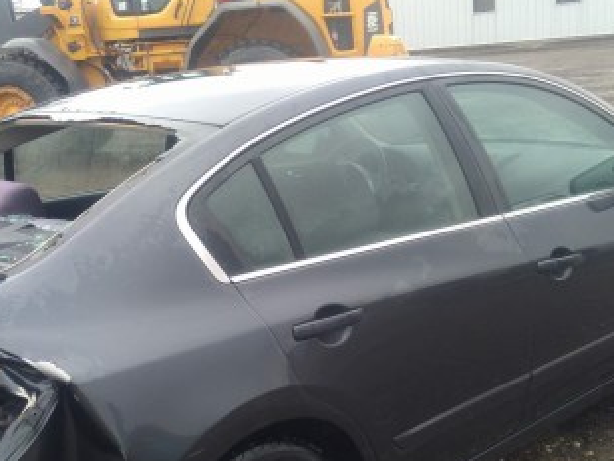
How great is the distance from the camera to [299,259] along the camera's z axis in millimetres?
2630

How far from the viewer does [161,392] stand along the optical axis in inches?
84.9

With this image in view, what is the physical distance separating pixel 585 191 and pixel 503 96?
456 millimetres

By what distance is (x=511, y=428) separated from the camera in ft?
10.6

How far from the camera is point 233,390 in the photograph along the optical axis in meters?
2.28

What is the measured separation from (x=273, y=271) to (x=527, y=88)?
1562 mm

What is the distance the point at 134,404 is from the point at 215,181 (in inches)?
28.1

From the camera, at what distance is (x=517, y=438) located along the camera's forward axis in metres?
3.28

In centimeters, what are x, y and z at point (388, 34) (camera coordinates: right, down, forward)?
(101, -245, 1263)

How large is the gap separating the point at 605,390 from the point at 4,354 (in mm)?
2426

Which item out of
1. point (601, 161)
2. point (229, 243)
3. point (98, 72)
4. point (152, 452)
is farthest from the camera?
point (98, 72)

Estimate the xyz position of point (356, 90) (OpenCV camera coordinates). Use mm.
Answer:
(149, -426, 3047)

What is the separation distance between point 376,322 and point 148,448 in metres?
0.82

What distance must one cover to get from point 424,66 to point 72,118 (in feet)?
3.87

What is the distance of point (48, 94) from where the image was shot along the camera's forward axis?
1036 centimetres

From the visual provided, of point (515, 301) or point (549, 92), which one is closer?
point (515, 301)

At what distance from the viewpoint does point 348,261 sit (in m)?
2.72

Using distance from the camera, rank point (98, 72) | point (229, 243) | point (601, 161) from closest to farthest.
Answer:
point (229, 243) < point (601, 161) < point (98, 72)

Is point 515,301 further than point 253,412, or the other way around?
point 515,301

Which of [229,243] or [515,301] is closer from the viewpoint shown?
[229,243]

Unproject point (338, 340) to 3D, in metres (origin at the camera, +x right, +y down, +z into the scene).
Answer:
(0.08, 0.29, 2.57)

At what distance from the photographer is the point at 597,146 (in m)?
3.81

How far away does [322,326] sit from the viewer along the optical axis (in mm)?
2533
